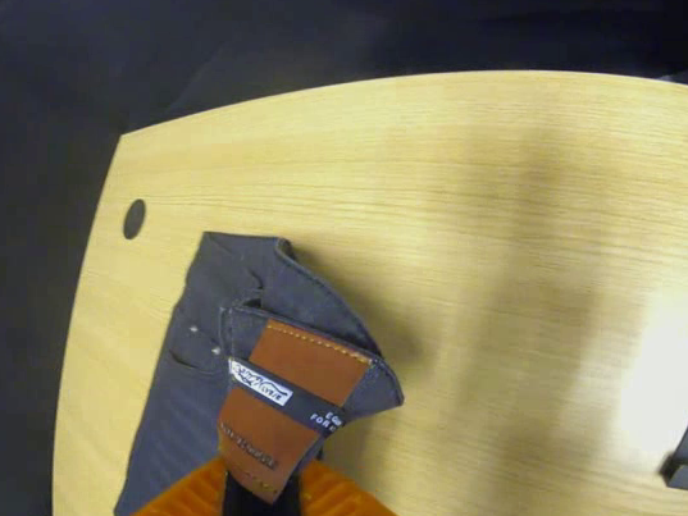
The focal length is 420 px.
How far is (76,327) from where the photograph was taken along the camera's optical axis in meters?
0.491

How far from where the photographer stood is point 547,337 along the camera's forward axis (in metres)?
0.190

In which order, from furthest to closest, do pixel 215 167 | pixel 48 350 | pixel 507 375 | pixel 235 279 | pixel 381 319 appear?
pixel 48 350, pixel 215 167, pixel 235 279, pixel 381 319, pixel 507 375

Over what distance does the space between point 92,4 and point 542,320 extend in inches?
24.92

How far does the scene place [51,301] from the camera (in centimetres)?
47.1

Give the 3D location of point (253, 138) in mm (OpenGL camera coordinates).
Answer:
(-79, 126, -361)

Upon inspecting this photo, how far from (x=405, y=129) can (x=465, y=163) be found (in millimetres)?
55

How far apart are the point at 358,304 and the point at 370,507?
16.8 centimetres

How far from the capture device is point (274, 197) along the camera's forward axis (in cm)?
32.7

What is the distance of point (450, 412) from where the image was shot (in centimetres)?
20.7

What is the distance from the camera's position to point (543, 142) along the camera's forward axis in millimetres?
211

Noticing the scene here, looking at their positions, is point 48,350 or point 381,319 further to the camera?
point 48,350

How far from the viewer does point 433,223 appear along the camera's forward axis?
24.3cm

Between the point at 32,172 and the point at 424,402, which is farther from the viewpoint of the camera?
the point at 32,172

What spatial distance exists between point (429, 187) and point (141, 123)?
47.1 centimetres

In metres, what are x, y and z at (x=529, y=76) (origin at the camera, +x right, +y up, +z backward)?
(0.124, 0.130, -0.220)

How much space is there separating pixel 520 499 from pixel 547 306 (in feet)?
0.379

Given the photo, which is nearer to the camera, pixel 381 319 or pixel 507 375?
pixel 507 375

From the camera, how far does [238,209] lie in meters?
0.347

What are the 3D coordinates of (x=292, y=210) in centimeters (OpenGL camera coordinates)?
(-3.8, 4.1, -31.1)

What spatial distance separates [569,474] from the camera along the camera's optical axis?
160 millimetres

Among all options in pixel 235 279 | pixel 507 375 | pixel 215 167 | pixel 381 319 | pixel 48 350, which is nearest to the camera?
pixel 507 375

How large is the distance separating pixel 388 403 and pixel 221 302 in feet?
0.721
